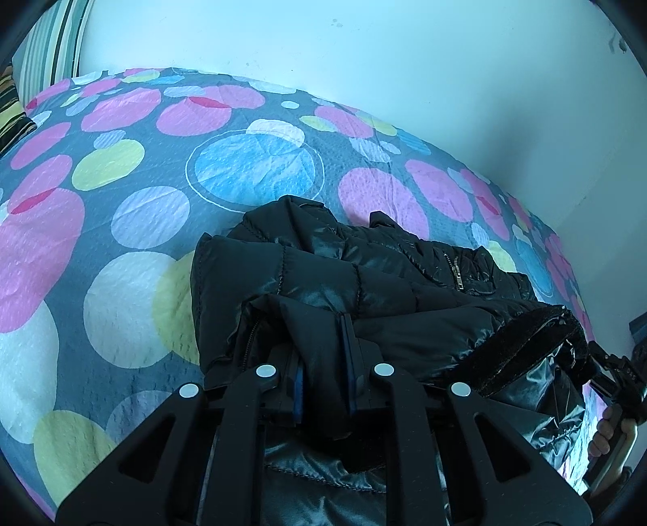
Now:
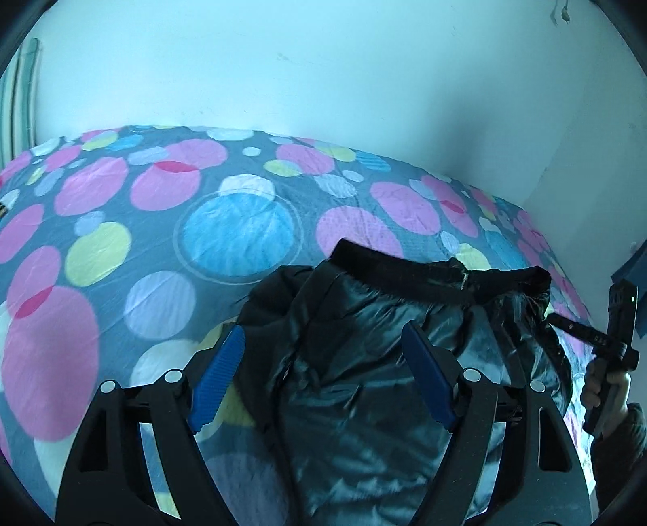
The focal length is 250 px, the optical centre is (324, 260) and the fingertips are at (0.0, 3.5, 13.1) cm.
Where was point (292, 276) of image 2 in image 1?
[298, 206]
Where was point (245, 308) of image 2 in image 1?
[234, 230]
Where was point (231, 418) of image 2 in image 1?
[180, 348]
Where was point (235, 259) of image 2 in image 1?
[244, 188]
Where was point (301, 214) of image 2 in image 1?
[327, 165]
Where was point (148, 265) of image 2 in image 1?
[152, 179]
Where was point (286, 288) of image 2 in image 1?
[286, 215]
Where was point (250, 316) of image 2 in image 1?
[236, 236]
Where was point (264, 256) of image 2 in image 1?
[275, 192]
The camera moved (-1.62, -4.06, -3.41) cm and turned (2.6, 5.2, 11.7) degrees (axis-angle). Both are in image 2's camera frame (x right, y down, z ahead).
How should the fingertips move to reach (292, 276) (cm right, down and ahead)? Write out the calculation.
Match in image 1: (298, 206)
Lens distortion: small
Corrected for the turn = (298, 206) rotated by (-2.6, -5.2, -11.7) degrees = (266, 226)
Parallax in y = 226 - 276 = -50 px
Pixels from centre = 226 - 260 = -34 px
Depth = (focal length · move down - pixels from centre · move ahead) / parallax = (250 · (-4.06) - (-34) · (-3.41)) / (-50) = (-1015 - 115.94) / (-50) = -1130.94 / (-50) = 22.6 cm
Right of the camera = (x - centre x) · depth / focal length = (292 - 324) · 22.6 / 250 = -2.9 cm
Down from the camera = (y - centre y) · depth / focal length = (276 - 260) · 22.6 / 250 = 1.4 cm
Offset = (right, down, depth) - fingertips = (-2.9, 1.4, 22.6) - (0.0, 3.5, 13.1) = (-2.9, -2.1, 9.5) cm
Would closing now pinch that exact spot? no
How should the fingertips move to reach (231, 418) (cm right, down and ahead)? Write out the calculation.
Match in image 1: (180, 348)
Lens distortion: large, but it has little effect on this depth
Corrected for the turn = (180, 348) rotated by (-2.6, -5.2, -11.7) degrees = (169, 398)
Parallax in x = 169 - 231 = -62 px
Pixels from centre = 169 - 324 = -155 px
Depth = (focal length · move right - pixels from centre · move ahead) / parallax = (250 · (-1.62) - (-155) · (-3.41)) / (-62) = (-405 - 528.55) / (-62) = -933.55 / (-62) = 15.1 cm
Right of the camera ≈ -7.0 cm
Down from the camera ≈ 11.8 cm
Offset = (right, down, depth) - fingertips = (-7.0, 11.8, 15.1) - (0.0, 3.5, 13.1) = (-7.0, 8.3, 2.0) cm
Would closing now pinch that exact spot? no
